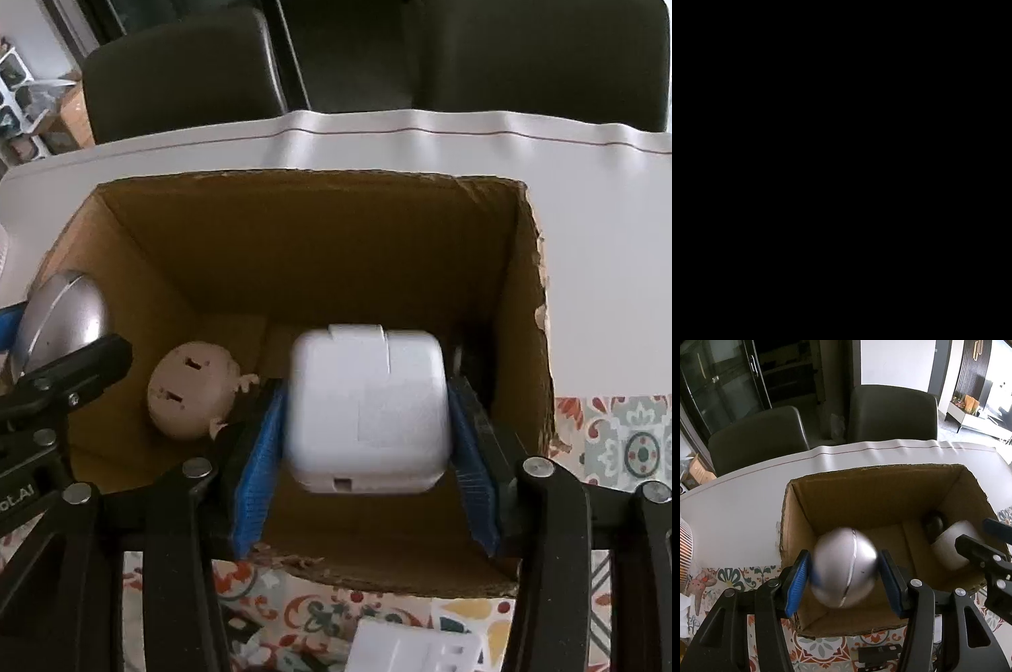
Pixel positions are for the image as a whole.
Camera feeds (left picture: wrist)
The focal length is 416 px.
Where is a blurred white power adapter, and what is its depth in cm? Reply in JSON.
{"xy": [370, 411], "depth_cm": 10.2}
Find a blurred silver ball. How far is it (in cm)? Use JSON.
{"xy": [64, 321], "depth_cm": 13.1}
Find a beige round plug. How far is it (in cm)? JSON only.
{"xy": [191, 387], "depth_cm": 23.7}
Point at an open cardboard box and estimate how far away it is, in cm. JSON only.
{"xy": [535, 290], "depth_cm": 13.6}
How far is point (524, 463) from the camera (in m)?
0.077
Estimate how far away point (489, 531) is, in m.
0.067
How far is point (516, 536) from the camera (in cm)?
6.2
